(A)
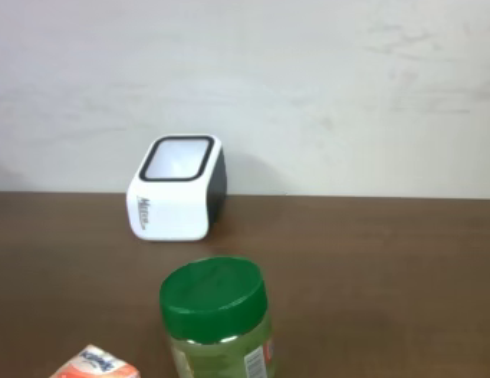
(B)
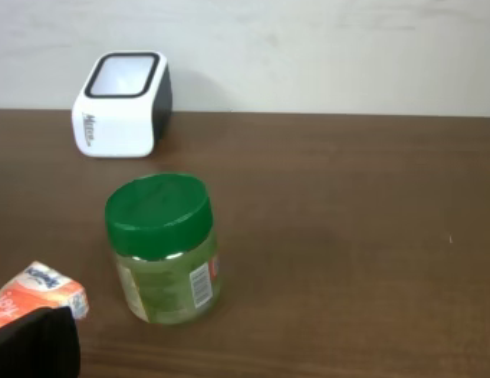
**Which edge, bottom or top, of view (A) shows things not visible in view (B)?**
Top.

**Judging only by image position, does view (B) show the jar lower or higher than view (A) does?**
Higher.

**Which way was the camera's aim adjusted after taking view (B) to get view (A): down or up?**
Up.

